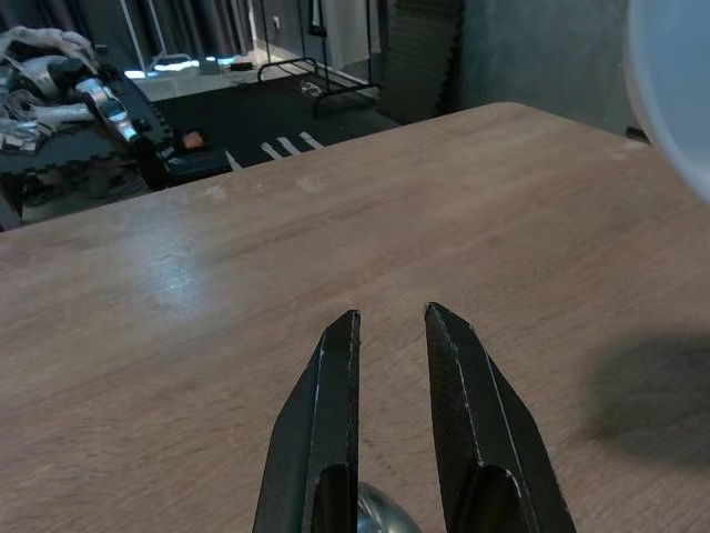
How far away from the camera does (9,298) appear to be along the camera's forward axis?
0.314 m

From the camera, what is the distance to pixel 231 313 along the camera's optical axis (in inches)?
11.32

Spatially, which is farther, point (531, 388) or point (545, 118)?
point (545, 118)

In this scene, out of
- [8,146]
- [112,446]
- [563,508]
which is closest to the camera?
[563,508]

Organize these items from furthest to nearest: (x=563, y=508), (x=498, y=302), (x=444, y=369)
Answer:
(x=498, y=302) → (x=444, y=369) → (x=563, y=508)

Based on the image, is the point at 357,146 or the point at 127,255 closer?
the point at 127,255

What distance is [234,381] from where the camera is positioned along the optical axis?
241mm

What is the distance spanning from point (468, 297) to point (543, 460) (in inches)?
8.92

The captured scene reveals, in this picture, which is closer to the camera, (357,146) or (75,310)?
(75,310)

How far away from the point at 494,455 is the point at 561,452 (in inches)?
6.14

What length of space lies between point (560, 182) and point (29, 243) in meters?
0.465

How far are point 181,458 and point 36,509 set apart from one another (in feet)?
0.195

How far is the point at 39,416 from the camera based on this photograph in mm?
230

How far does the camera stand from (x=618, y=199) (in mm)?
385

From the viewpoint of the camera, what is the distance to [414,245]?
1.124ft

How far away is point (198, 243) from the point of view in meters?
0.360

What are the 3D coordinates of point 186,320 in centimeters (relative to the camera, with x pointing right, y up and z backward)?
(-11.0, -3.6, -28.5)

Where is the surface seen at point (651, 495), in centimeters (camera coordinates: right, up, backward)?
(11.4, -9.2, -17.8)

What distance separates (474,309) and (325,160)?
0.895ft

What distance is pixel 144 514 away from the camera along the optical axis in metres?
0.185

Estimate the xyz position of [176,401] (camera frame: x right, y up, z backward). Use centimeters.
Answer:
(-9.5, -7.1, -23.2)

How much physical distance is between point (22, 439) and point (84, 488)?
0.051 meters

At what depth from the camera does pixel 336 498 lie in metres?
0.065
